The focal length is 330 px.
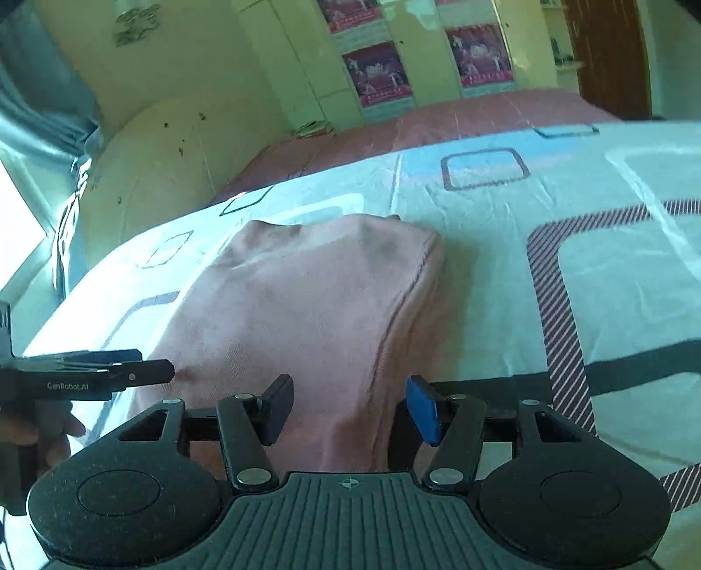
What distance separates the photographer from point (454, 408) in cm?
9.1

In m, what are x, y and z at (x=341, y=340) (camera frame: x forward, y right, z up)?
(0.192, -0.006, -0.022)

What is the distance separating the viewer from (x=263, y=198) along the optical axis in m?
0.546

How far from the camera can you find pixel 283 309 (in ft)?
0.741

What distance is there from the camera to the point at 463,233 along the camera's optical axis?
288mm

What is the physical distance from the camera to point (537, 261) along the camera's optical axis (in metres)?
0.232

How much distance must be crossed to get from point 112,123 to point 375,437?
5.011 feet

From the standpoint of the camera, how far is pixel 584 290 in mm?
195

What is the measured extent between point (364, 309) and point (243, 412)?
0.128 metres

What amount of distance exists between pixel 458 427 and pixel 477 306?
0.548 feet

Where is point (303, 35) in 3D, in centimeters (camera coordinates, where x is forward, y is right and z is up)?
(170.7, -34.0, 188.2)

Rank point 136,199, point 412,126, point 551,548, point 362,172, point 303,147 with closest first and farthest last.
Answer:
point 551,548, point 362,172, point 136,199, point 412,126, point 303,147

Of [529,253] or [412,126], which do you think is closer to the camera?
[529,253]

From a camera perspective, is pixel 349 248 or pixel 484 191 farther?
pixel 484 191

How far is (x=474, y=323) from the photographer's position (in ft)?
0.714

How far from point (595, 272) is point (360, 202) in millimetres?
282

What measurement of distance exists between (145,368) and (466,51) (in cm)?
240.6

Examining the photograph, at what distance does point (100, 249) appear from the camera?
3.071 feet

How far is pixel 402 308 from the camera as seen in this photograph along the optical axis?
0.656 feet

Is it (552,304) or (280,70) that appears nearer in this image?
(552,304)

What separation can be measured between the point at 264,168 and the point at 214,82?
69.9cm

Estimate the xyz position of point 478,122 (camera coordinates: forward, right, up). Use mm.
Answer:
(1109, 513, 732)

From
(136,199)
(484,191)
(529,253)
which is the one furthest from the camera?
(136,199)
